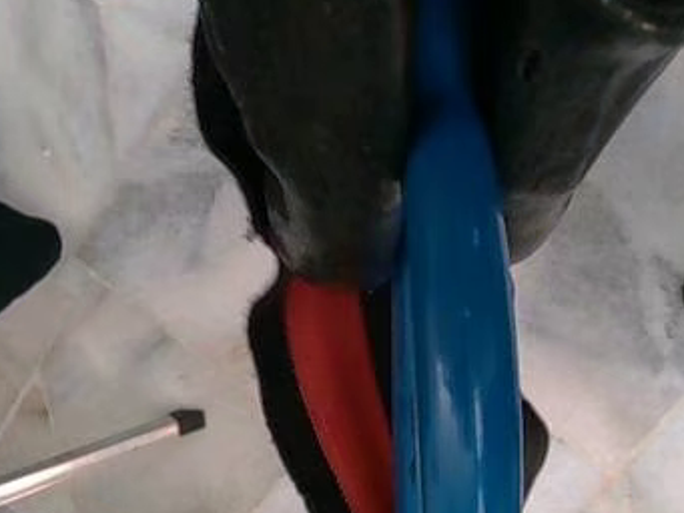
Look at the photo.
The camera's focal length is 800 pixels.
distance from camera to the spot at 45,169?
That's 80.0 cm.
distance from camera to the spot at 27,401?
That's 85.1 cm.
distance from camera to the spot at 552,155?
That's 6.9 cm.
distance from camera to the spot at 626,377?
That's 68.8 cm.
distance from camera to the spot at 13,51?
That's 78.8 cm.
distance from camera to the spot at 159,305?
That's 80.0 cm.
